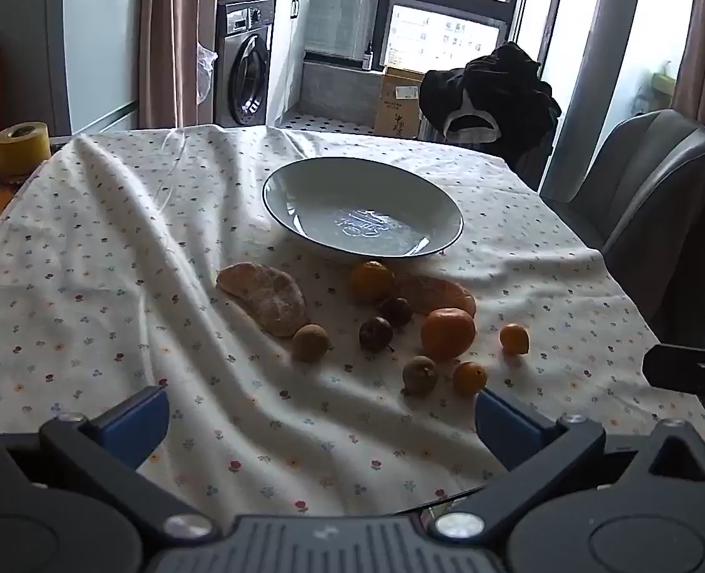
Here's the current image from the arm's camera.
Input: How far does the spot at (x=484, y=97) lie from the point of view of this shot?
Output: 132.0 cm
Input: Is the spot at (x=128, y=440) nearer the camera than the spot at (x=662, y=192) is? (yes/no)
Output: yes
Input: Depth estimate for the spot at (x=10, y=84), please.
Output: 86.0 cm
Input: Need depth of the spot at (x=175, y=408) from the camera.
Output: 28.4 cm
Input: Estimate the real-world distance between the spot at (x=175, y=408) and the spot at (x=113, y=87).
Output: 115.0 cm
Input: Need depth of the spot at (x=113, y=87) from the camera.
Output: 107.8 cm
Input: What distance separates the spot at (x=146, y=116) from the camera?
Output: 125.5 cm
